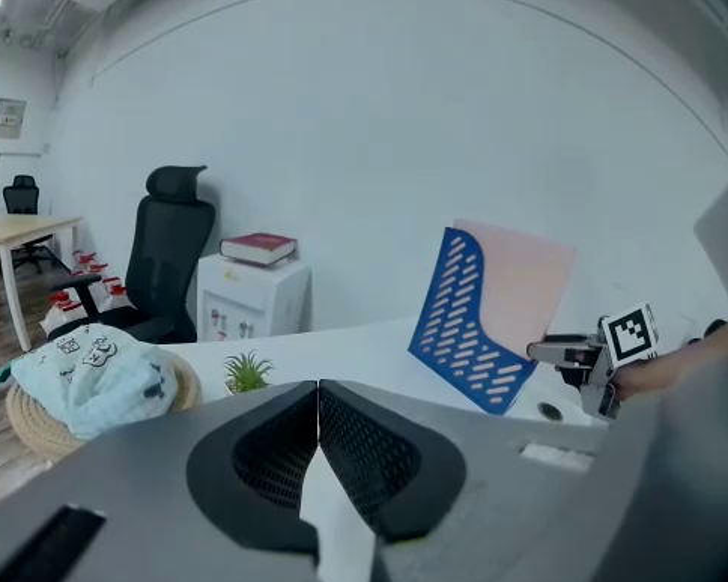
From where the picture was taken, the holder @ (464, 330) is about 47.2 centimeters away.
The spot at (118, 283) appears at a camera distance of 88.8 centimeters.
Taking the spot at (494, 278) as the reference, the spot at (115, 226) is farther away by 60.4 centimeters.
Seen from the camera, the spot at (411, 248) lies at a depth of 81.6 centimeters.
